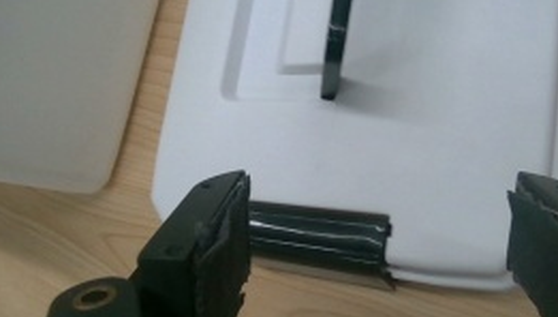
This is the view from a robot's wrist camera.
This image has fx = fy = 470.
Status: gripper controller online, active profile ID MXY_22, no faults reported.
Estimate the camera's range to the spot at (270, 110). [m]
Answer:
~0.204 m
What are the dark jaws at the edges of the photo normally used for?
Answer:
Gripping and holding objects
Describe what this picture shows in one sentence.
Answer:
A robot gripper's dark jaws are held over a white plastic lid or box with a shiny black latch-like piece on its edge, with another pale plastic piece to the left.
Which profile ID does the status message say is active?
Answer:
The active profile ID is MXY_22.
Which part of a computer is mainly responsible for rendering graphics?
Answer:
The GPU, or graphics card
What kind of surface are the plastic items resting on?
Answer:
A light wood-grain surface
